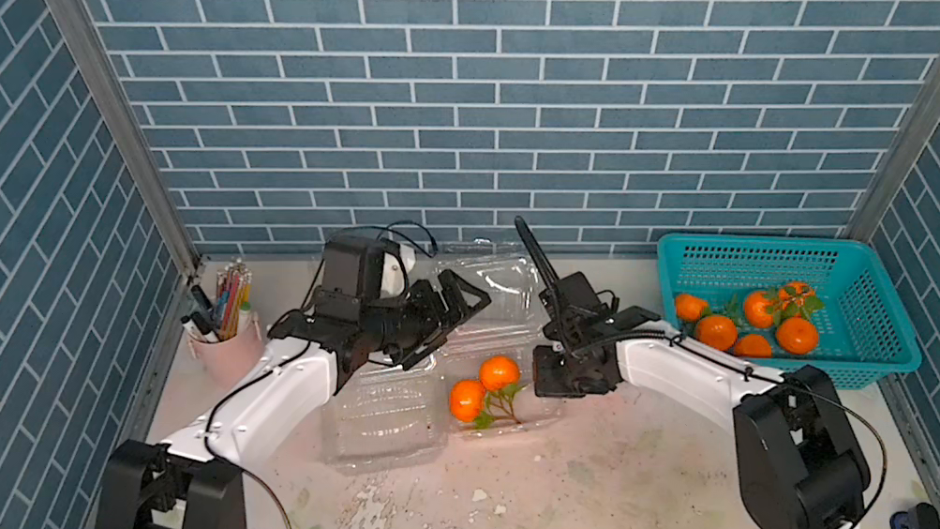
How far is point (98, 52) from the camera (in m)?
0.954
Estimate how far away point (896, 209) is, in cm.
114.0
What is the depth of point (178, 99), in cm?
102.9
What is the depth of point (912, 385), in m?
1.093
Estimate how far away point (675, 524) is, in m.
0.925
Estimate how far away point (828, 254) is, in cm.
113.8
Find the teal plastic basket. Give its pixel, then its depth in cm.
(863, 339), 108.4 cm
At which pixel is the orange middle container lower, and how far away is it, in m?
(798, 291), 1.103 m
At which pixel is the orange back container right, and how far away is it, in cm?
(796, 335), 107.6 cm
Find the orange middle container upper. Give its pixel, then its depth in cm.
(757, 304), 109.8 cm
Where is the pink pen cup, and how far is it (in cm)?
(220, 359), 100.9 cm
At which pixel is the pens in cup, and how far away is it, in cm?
(216, 318), 100.3 cm
